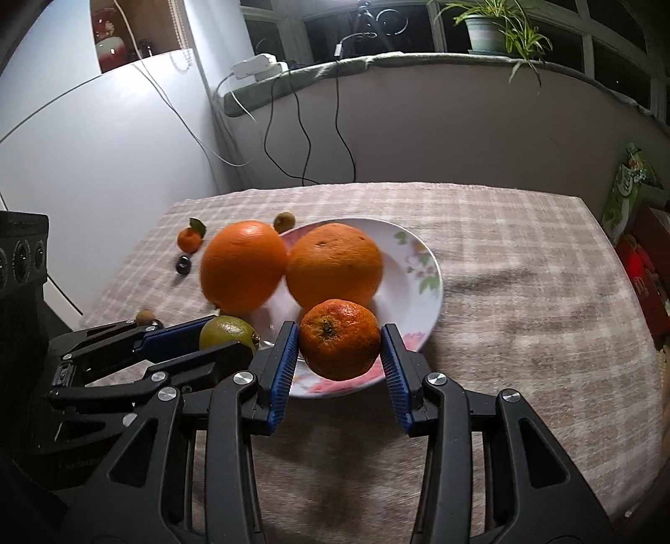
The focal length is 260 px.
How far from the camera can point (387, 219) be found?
298mm

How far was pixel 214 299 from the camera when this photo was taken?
0.570ft

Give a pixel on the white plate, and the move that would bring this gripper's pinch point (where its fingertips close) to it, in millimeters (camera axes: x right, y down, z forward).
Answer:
(423, 260), offset (68, -40, 68)

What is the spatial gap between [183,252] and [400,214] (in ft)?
1.049

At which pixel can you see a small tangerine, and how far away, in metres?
(340, 339), 0.105 metres

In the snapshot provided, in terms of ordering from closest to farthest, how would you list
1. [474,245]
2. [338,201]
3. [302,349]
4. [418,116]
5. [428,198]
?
[302,349]
[474,245]
[428,198]
[338,201]
[418,116]

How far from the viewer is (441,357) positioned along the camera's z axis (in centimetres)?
16.4

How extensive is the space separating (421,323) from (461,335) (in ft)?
0.145

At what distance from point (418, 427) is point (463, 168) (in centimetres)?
64.1

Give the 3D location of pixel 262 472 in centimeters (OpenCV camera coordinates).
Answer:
(-4.9, 13.8, 12.5)

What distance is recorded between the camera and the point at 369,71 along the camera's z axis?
0.457 meters

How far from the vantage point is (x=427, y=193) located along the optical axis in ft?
1.057

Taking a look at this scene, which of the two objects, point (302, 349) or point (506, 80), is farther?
point (506, 80)

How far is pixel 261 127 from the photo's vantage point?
609mm

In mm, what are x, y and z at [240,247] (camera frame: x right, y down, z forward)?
(-66, -11, 170)

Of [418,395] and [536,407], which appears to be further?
[536,407]

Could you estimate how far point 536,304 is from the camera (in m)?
0.172

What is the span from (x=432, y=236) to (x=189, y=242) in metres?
0.323

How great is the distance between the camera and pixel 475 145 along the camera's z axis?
1.659 feet
